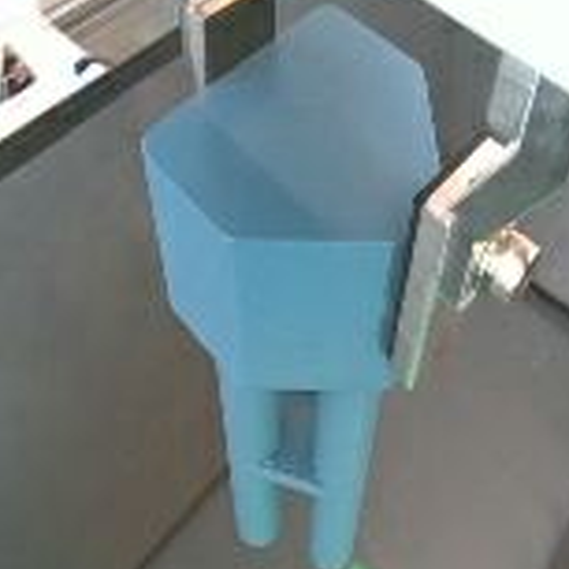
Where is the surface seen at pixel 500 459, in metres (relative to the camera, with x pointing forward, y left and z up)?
(0.441, -0.166, -0.101)

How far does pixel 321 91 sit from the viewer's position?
15.2 centimetres

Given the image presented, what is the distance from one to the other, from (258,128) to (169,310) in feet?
0.917

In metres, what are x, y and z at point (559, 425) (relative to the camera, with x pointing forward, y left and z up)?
(0.457, -0.219, -0.084)

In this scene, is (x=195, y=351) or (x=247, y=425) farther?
(x=195, y=351)

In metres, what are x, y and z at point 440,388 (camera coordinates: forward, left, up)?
(0.476, -0.128, -0.065)

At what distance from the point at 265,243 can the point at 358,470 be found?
0.097m

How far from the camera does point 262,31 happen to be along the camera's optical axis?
0.161 metres

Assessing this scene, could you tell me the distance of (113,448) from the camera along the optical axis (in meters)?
0.384

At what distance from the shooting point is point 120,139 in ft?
1.312

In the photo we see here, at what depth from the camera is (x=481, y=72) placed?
22.11 inches

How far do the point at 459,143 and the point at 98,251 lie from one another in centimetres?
35.3

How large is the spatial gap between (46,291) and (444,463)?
0.299 meters

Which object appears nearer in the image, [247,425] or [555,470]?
[247,425]

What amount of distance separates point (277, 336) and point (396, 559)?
30.2cm

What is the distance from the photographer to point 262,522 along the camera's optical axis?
0.796 feet

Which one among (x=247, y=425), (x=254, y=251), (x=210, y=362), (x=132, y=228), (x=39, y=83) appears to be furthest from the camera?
(x=39, y=83)

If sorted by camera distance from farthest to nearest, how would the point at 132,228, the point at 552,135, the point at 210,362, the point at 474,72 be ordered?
the point at 474,72, the point at 210,362, the point at 132,228, the point at 552,135

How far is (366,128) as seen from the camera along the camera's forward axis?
0.476 feet

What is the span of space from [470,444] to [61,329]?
0.306 meters

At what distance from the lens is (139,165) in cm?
40.6

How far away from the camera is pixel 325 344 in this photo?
14.2 centimetres

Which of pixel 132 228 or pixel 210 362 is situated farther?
pixel 210 362
